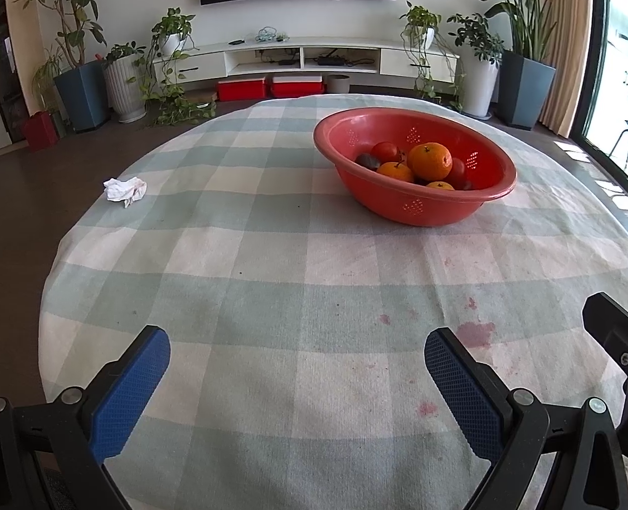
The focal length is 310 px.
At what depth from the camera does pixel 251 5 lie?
160.1cm

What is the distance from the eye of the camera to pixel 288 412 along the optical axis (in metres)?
0.15

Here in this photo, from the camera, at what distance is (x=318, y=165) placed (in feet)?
1.10

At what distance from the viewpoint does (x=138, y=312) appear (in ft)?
0.63

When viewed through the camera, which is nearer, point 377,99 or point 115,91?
point 377,99

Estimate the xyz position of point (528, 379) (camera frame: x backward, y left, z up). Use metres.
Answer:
(-0.157, -0.143, -0.083)

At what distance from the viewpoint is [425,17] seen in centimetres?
142.0

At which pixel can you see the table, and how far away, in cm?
[255,472], 12.6 cm

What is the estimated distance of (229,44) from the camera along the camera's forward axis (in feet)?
5.56

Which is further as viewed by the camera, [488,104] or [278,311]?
[488,104]

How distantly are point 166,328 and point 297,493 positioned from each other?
13.1 centimetres

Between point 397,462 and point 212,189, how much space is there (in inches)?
11.08

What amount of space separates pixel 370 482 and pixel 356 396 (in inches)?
2.01

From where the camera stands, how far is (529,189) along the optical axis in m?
0.32

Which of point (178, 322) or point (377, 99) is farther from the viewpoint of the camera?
point (377, 99)

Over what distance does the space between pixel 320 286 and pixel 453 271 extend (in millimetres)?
106

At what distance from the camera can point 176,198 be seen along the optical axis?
0.29 meters

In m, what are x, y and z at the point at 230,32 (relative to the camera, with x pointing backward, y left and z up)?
(-1.735, 0.574, 1.575)
